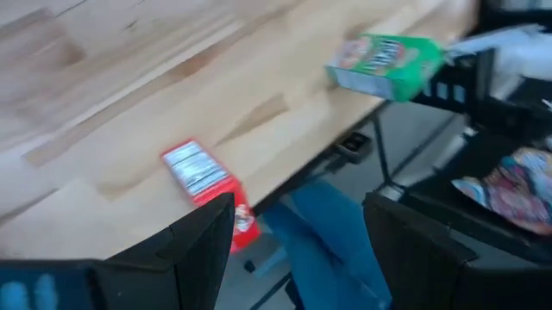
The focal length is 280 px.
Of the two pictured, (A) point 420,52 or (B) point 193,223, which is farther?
(A) point 420,52

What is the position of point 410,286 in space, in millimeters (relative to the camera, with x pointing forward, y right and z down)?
(76, 36, 35)

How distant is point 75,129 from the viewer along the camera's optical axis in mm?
263

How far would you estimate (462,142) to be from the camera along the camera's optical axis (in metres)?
2.766

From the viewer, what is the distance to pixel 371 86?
366 mm

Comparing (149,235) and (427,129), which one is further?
(427,129)

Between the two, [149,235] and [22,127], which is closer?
[22,127]

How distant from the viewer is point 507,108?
681mm

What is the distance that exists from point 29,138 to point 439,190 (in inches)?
106.48

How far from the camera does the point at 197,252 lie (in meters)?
0.069

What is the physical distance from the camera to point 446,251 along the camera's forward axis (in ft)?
0.206

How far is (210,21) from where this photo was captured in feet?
0.972

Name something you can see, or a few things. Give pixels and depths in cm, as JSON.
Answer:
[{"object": "loose red box", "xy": [207, 180], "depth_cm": 25.2}]

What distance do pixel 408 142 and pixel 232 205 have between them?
251.6 cm

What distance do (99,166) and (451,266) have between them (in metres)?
0.317

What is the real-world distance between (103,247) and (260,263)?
1.425m

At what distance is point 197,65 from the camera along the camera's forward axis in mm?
306

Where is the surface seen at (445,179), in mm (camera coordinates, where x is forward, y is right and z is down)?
(2475, 1497, 199)
